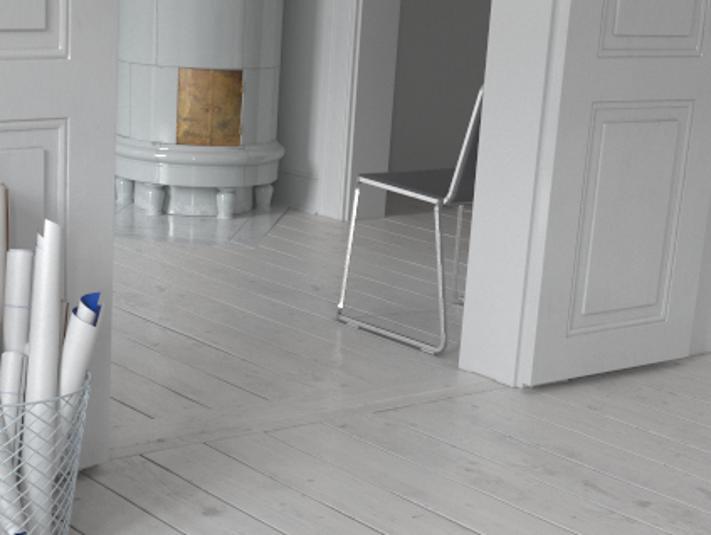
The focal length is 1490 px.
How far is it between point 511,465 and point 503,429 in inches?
10.5

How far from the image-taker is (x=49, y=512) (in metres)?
2.66

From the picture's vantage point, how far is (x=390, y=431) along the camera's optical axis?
363 centimetres

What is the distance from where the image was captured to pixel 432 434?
3.63 metres

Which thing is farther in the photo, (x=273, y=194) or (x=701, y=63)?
(x=273, y=194)

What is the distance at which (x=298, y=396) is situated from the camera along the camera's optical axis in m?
3.87

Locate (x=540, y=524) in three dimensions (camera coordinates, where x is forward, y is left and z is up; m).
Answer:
(3.09, -0.38, -0.53)

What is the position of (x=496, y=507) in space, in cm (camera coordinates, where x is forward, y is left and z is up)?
(316, -30, -51)

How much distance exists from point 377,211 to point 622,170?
2.62 meters

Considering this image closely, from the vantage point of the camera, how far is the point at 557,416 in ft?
12.6

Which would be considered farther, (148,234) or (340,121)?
(340,121)

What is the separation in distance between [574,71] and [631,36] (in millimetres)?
231

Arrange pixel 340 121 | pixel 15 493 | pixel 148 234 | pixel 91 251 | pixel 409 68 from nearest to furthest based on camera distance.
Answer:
pixel 15 493 < pixel 91 251 < pixel 148 234 < pixel 340 121 < pixel 409 68

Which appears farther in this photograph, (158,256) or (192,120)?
(192,120)

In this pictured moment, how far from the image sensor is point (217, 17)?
20.2 feet

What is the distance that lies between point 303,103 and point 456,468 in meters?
3.50

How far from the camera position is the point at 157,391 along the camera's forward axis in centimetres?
383

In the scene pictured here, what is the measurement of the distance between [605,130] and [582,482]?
1.06 meters

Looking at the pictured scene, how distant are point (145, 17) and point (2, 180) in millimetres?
3449

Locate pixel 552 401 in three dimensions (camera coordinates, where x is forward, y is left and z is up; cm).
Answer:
(398, -52, -36)

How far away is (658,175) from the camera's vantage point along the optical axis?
4.19 m

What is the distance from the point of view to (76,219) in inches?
119

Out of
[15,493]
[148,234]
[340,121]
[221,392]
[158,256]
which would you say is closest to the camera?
[15,493]
